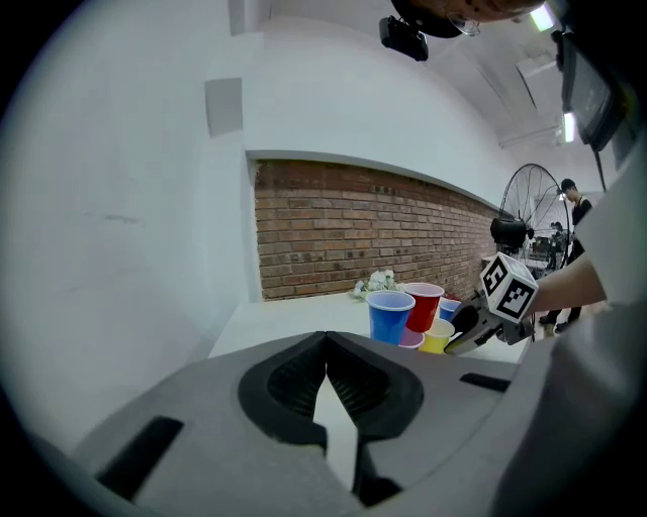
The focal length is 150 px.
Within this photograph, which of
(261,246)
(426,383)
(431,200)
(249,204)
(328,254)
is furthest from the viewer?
(431,200)

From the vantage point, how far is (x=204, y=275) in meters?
0.485

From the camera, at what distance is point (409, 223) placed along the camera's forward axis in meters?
1.007

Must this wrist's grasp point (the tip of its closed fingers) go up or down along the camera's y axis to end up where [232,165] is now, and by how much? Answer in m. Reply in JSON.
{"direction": "up", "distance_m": 0.424}

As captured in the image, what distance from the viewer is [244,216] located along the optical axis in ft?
1.918

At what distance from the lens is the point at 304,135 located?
23.63 inches

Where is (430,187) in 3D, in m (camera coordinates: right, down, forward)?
(0.869, -0.584, 1.040)

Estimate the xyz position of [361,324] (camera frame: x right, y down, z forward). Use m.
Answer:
(0.107, 0.192, 0.413)

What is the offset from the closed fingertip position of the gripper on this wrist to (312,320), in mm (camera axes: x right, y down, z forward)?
(-43, 139, 338)

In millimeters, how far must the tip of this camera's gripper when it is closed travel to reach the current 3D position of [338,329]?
318

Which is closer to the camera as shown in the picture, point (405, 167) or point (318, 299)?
point (318, 299)

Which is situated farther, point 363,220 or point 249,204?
point 363,220

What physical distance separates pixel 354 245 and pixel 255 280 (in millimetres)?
580

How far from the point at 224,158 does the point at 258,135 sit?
190 mm

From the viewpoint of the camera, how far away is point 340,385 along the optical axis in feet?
0.268

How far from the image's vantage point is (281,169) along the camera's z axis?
0.736m

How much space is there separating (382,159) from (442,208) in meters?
0.810

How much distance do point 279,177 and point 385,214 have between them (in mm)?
687

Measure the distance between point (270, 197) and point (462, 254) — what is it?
5.935 feet

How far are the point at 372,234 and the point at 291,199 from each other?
1.727 feet

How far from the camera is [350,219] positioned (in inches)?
34.44

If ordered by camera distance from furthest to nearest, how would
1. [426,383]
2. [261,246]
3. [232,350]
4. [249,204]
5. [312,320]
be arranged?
1. [261,246]
2. [249,204]
3. [312,320]
4. [232,350]
5. [426,383]

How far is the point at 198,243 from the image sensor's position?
456 millimetres

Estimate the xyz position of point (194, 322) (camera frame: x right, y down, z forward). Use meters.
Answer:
(-0.400, 0.200, 0.367)

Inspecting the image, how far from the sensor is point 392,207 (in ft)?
3.126

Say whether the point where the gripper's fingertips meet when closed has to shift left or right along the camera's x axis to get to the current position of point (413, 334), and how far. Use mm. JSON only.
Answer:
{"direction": "right", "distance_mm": 145}

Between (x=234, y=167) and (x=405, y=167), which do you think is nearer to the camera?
(x=234, y=167)
